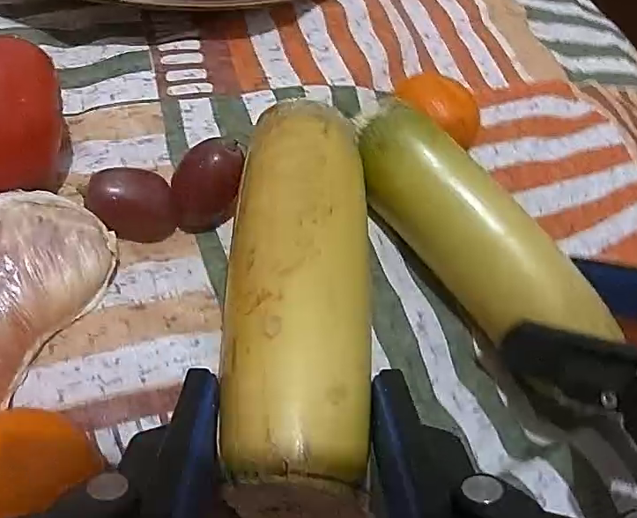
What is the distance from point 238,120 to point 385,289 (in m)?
0.08

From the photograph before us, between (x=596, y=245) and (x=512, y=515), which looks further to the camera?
(x=596, y=245)

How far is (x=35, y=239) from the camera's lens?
0.13 m

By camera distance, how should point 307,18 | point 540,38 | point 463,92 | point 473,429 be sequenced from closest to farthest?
point 473,429 → point 463,92 → point 307,18 → point 540,38

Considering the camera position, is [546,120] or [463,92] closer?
[463,92]

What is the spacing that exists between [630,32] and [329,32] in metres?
2.02

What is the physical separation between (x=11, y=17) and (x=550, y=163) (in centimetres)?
23.8

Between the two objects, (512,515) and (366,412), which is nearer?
(512,515)

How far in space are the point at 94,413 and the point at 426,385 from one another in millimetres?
93

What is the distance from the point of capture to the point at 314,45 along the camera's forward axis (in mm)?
213

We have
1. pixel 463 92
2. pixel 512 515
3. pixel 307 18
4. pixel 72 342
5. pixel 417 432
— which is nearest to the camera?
pixel 512 515

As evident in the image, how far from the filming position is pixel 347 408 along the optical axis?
0.10 m

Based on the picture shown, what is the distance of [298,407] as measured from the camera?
100 mm

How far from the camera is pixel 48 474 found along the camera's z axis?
91mm

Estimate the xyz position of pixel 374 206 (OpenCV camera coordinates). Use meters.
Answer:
(0.018, -0.017, 0.175)

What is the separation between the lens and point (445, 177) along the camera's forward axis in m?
0.16

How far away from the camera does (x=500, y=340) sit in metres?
0.16

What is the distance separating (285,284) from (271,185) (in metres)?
0.03

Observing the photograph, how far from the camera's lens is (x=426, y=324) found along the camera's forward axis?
0.542 ft

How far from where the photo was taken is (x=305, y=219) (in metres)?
0.12

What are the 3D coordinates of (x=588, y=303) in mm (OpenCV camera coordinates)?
(81, 14, 148)

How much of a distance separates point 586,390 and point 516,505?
0.223 feet

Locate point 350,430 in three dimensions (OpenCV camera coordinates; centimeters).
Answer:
(0.6, 3.3, 10.2)
